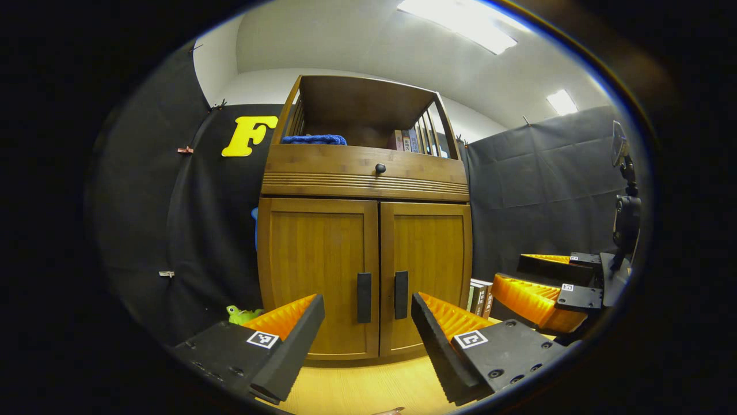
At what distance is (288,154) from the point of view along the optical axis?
0.413 metres

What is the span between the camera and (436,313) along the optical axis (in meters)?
0.100

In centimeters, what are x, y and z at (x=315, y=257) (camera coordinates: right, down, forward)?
(-11.1, 11.8, 37.7)

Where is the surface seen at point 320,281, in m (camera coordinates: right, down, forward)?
(-0.100, 0.180, 0.369)

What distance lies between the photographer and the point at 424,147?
78.7cm

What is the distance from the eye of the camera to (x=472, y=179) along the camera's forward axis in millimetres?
1260

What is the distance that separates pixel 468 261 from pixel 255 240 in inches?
34.04

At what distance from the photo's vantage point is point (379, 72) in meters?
1.562

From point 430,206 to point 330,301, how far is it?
1.169 ft

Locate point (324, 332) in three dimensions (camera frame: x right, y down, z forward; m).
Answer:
(-0.101, 0.336, 0.344)

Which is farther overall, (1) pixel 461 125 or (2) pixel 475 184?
(1) pixel 461 125

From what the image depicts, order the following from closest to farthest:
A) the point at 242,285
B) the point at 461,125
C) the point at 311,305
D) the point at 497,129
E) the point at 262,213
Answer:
1. the point at 311,305
2. the point at 262,213
3. the point at 242,285
4. the point at 461,125
5. the point at 497,129

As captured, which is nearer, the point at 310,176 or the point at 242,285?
the point at 310,176

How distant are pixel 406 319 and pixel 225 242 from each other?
0.843 meters

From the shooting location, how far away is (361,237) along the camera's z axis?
40.4 centimetres

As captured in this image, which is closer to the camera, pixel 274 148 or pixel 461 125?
pixel 274 148

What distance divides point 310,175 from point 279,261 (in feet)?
0.768

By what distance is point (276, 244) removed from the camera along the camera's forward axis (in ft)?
1.188

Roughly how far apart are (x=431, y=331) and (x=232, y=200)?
0.956 metres

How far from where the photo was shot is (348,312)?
36.6cm

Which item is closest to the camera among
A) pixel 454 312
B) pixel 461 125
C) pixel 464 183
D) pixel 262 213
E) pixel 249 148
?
pixel 454 312

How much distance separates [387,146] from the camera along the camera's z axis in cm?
90.4

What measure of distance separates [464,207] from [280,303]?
55.7cm
